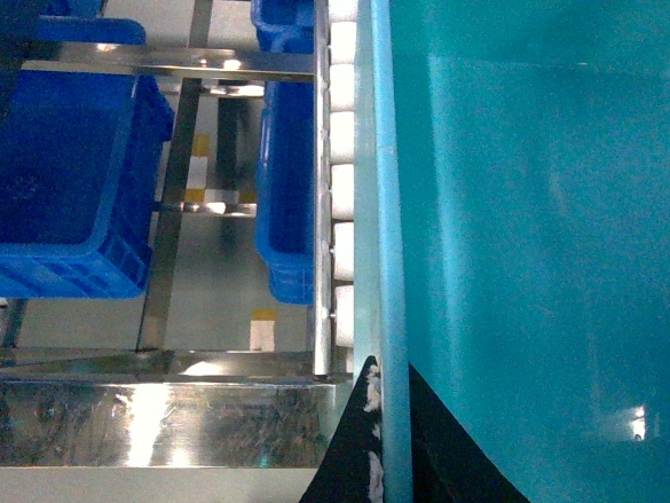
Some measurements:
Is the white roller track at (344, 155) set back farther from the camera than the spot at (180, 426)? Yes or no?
yes
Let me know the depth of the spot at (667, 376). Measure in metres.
Roughly 0.179 metres.
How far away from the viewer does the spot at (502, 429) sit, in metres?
Maybe 0.165 metres.
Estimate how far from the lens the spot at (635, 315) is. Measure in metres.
Looks like 0.186 metres.
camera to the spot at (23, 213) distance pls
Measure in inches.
Estimated at 25.2 inches.
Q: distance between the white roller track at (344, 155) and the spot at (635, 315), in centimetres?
roughly 15.5 centimetres
